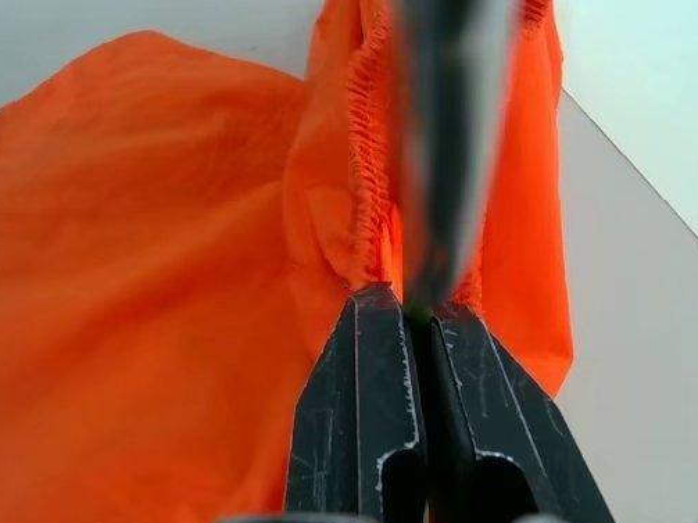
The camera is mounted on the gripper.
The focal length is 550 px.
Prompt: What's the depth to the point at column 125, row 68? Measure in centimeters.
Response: 22.5

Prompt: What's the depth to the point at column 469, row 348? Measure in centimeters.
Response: 7.0

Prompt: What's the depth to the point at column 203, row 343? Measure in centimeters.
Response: 18.0

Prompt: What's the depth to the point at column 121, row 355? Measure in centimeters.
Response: 17.6

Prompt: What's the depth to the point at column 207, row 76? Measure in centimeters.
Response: 22.4

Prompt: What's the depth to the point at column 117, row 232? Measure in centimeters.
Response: 19.6

